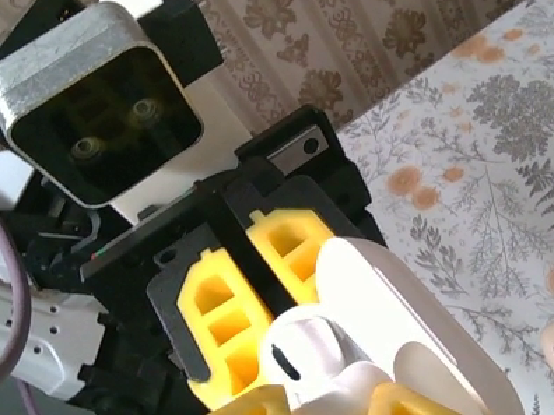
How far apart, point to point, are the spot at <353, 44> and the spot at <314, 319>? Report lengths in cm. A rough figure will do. Looks like 66 centimeters.
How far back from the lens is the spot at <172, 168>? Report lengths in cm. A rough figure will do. Estimated at 18 centimeters.
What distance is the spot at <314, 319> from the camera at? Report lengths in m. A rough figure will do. It's 0.12 meters away.
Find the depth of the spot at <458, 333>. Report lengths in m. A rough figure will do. Around 0.10 meters.
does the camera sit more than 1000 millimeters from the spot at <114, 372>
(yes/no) No
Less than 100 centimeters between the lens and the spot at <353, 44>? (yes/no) Yes
